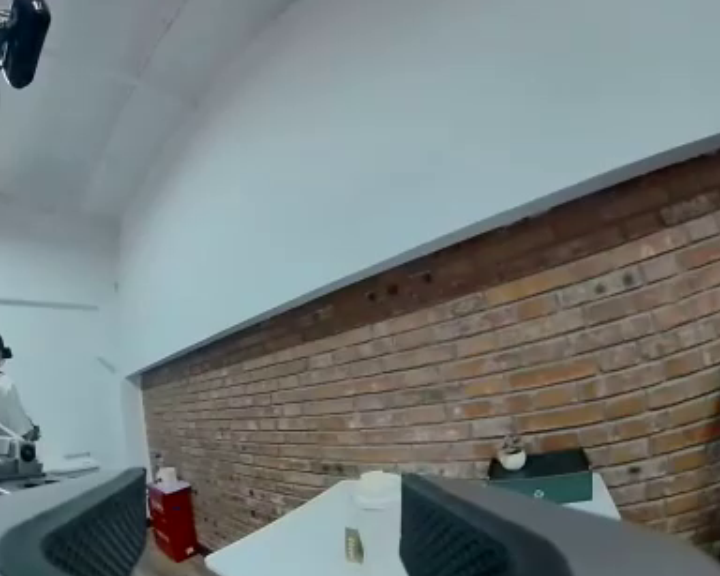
Please report how much more distance separates the camera from pixel x=246, y=486 than from pixel x=458, y=229. I need it in inches. Tell me briefly.
13.9 inches behind.
The bottle at x=377, y=531 — depth, in inches? Tell me briefly.
13.7 inches or so.
What is the true 3D distance from pixel x=44, y=449 to pixel x=111, y=349, in inches? Tell me briefly.
Somewhere around 40.8 inches.
depth of pixel x=432, y=319
I need it in inches. Answer in a sentence.
It's 34.3 inches away.
Out of pixel x=44, y=449 and pixel x=111, y=349, which is closer in? Tell me briefly.
Pixel x=44, y=449, I think.
